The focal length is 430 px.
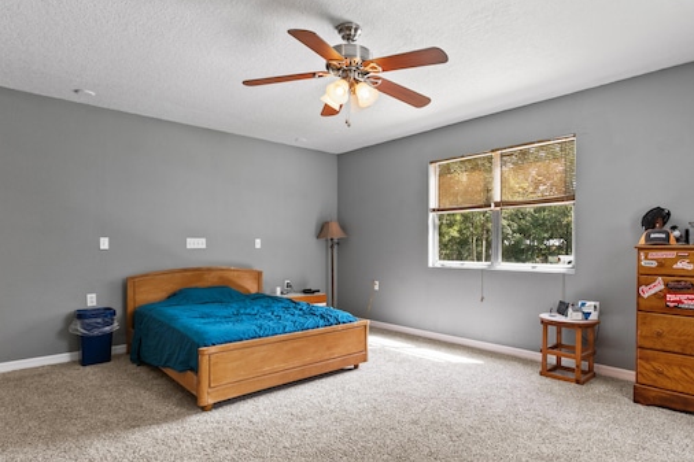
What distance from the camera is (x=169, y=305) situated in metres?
4.50

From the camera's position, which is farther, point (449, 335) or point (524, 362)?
point (449, 335)

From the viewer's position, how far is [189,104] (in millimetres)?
4410

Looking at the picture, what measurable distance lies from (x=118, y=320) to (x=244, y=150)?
7.94 feet

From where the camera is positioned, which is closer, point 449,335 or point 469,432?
point 469,432

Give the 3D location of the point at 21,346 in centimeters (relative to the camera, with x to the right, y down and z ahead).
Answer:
(-295, 105, 417)

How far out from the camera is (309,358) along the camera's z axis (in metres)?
3.58

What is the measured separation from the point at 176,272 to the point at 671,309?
185 inches

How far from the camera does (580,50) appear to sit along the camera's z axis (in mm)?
2930

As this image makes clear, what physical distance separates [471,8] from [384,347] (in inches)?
134

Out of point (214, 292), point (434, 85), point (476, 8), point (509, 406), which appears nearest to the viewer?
point (476, 8)

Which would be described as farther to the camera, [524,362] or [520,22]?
[524,362]

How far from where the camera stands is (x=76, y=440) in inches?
104

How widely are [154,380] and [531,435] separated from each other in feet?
9.80

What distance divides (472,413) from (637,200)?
2212 mm

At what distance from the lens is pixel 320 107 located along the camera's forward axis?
14.4 ft

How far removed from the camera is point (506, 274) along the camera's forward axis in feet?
14.1

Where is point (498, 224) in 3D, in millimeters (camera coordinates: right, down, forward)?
(1651, -75, 4487)

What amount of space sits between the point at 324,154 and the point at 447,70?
3252mm

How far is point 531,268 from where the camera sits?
163 inches

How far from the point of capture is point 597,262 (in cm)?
359

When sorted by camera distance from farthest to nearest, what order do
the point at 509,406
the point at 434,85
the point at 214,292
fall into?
1. the point at 214,292
2. the point at 434,85
3. the point at 509,406

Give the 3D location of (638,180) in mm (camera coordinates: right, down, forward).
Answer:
(2425, -423, 3337)
